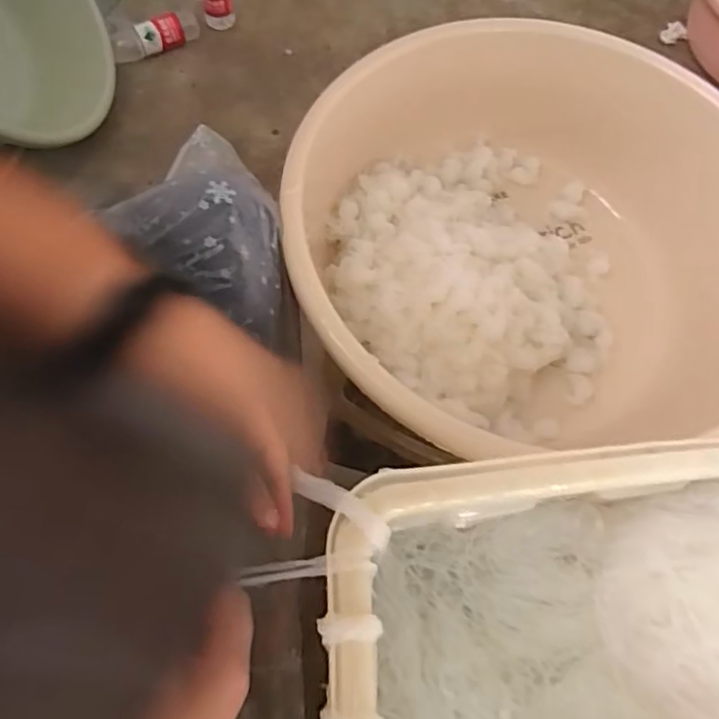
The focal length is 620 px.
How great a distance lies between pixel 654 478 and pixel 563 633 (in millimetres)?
125

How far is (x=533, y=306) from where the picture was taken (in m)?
0.63

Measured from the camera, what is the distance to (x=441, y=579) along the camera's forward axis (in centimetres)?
48.8

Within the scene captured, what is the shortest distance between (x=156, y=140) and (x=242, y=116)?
167 millimetres

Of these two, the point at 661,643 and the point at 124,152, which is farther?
the point at 124,152

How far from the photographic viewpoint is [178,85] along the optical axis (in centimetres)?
110.1

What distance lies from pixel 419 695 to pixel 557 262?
432 mm

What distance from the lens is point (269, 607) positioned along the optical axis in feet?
2.19

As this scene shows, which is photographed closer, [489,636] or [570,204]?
[489,636]

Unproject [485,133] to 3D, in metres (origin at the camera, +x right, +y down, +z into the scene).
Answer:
(0.154, -0.281, 0.734)

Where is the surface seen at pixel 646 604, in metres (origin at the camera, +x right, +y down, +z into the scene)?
(0.194, 0.161, 0.479)

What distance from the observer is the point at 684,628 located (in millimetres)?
466

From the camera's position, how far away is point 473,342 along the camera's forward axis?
0.58 meters

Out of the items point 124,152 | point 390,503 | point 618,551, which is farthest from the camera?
point 124,152

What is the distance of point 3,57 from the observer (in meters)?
0.97

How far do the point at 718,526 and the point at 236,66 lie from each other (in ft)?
3.46

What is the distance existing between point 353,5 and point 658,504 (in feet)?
3.90

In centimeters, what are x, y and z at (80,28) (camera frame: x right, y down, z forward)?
(-50.7, -60.0, 99.5)

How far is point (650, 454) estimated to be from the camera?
467mm

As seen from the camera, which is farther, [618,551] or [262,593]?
[262,593]

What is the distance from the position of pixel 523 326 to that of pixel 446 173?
22.1cm

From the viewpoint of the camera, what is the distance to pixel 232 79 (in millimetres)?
1108

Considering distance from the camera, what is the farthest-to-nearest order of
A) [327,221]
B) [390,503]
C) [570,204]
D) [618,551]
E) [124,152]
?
[124,152], [570,204], [327,221], [618,551], [390,503]
